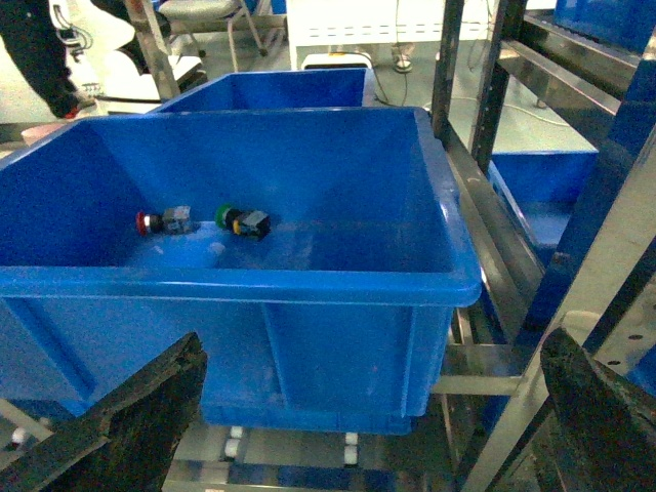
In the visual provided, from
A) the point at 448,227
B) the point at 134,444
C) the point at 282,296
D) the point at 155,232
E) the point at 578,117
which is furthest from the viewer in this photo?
the point at 155,232

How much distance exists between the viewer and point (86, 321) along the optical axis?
305 mm

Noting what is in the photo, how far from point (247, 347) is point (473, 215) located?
493mm

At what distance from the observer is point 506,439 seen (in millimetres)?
504

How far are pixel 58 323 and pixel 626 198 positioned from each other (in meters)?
0.40

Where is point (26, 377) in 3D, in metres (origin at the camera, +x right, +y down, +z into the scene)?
(-0.267, 0.107, 0.354)

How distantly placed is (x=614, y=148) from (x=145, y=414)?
0.29m

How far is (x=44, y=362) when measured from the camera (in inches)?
13.23

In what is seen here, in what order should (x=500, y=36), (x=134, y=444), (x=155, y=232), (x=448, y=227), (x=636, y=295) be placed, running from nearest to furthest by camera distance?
(x=134, y=444) < (x=448, y=227) < (x=636, y=295) < (x=155, y=232) < (x=500, y=36)

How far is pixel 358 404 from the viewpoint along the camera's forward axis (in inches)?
13.62

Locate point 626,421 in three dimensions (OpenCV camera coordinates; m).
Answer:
(0.052, 0.030, 0.073)

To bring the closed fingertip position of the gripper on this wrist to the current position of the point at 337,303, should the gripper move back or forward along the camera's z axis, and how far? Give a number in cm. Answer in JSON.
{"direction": "forward", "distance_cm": 15.1}

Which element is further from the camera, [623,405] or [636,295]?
[636,295]

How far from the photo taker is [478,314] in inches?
21.29

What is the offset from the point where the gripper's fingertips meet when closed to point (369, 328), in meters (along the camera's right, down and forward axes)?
(0.015, 0.028, 0.182)

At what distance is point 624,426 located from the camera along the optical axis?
0.07m

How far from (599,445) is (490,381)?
356 millimetres

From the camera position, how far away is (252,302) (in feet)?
0.89

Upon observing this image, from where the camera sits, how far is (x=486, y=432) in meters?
0.54

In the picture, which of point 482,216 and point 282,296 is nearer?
point 282,296

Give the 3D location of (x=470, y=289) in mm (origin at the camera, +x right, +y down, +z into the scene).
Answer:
(81, 21, 243)

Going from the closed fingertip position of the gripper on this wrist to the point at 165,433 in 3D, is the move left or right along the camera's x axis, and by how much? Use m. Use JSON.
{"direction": "left", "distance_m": 0.042}

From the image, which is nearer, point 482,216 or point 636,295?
point 636,295

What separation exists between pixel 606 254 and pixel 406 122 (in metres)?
0.32

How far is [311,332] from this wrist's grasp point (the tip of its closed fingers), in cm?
19.1

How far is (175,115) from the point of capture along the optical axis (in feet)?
1.83

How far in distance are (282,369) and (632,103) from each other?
0.29 metres
